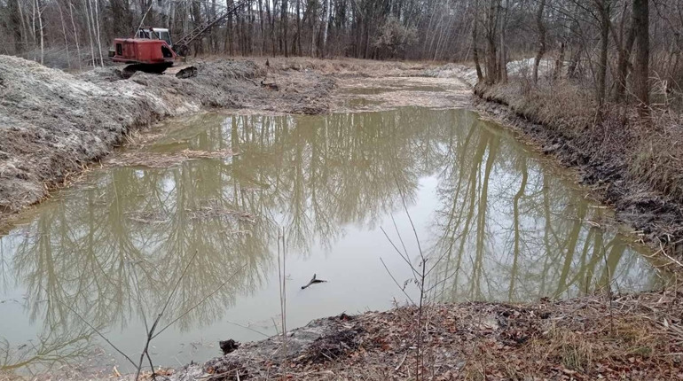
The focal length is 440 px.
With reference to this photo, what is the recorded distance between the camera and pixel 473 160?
11.1m

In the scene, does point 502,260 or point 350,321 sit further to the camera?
point 502,260

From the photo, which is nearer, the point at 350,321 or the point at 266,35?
the point at 350,321

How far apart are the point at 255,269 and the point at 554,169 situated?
7.33m

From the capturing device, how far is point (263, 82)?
22031 millimetres

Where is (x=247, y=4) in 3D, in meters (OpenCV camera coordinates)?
(-7.31, -14.51, 34.72)

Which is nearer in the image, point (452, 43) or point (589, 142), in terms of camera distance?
point (589, 142)

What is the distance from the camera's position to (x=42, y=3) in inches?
1177

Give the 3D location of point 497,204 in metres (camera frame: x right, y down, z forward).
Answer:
(2.86, 0.25, 8.16)

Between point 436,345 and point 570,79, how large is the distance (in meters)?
12.1

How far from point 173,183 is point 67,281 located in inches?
140

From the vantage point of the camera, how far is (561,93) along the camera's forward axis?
1178 cm

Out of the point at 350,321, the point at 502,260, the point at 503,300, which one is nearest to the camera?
the point at 350,321

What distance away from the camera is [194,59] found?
30.8 m

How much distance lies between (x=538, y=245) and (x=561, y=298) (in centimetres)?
156

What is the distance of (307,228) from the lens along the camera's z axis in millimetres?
6871

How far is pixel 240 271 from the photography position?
18.0ft

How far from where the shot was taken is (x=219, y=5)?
33.7 meters

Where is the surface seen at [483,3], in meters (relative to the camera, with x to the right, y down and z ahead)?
(5.97, -7.84, 18.66)

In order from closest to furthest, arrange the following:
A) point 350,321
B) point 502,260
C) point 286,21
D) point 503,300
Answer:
point 350,321
point 503,300
point 502,260
point 286,21

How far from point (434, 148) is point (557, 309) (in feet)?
28.1

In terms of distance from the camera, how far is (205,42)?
117ft

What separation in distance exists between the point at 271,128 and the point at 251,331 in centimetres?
1007
